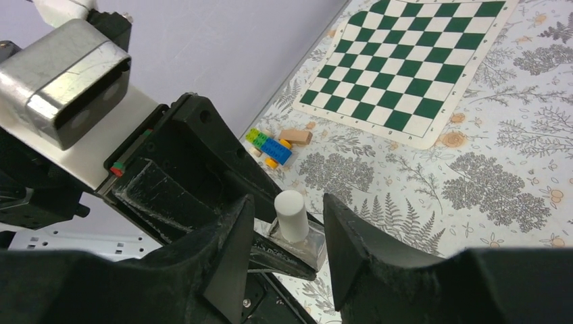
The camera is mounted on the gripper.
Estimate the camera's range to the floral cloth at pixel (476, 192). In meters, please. 0.40 m
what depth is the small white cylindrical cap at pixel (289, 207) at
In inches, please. 6 in
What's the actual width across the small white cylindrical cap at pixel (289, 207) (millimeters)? 15 mm
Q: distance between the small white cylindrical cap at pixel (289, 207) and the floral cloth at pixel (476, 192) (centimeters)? 36 cm
